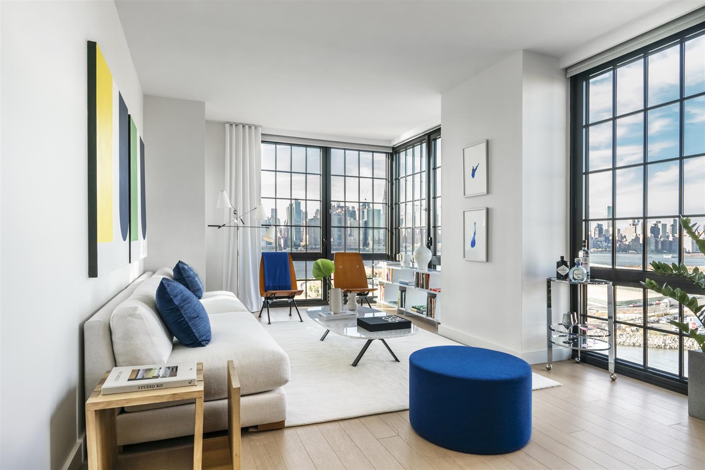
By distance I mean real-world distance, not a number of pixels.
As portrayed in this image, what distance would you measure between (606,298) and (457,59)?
8.27ft

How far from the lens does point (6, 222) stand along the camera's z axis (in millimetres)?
1269

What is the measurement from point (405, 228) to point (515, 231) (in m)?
3.21

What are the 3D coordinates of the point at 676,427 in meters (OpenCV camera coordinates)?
(1.88, 1.12, 2.49)

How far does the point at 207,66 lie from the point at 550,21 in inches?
120

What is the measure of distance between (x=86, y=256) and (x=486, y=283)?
131 inches

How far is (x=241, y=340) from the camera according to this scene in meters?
2.60

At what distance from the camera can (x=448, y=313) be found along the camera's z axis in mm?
4781

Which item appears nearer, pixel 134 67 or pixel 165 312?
pixel 165 312

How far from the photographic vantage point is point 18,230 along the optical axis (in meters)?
1.35

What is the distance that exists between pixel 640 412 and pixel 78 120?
358 cm

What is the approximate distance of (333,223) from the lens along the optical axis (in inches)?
280

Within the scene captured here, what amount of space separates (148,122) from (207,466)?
4168 mm

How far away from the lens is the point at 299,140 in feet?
22.3

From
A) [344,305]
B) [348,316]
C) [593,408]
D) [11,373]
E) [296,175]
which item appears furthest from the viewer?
[296,175]

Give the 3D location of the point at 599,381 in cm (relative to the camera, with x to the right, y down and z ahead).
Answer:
(192, 114, 334)

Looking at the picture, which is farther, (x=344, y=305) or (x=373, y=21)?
(x=344, y=305)

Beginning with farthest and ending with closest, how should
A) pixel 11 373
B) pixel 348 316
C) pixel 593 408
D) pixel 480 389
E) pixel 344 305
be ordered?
pixel 344 305, pixel 348 316, pixel 593 408, pixel 480 389, pixel 11 373

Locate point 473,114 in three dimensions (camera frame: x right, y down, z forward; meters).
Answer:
(1.24, -1.23, 4.41)

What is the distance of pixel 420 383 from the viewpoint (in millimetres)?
2354

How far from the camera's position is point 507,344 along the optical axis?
389cm

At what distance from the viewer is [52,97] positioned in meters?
1.66

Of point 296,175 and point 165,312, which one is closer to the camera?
point 165,312
